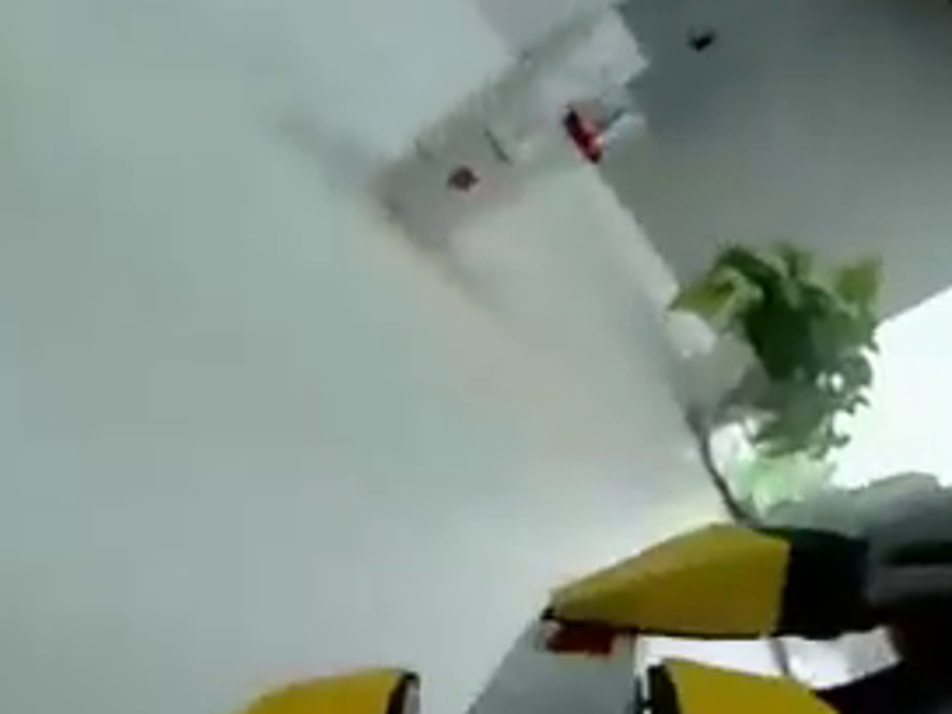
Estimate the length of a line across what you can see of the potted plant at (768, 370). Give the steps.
Physical size ~ 37.7 cm
Opposite edges: (757, 460), (783, 248)
Size in the image = sqrt((783 - 757)**2 + (460 - 248)**2) = 214 px
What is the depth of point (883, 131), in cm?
283.7
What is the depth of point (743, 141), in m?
3.121
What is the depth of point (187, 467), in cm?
21.8
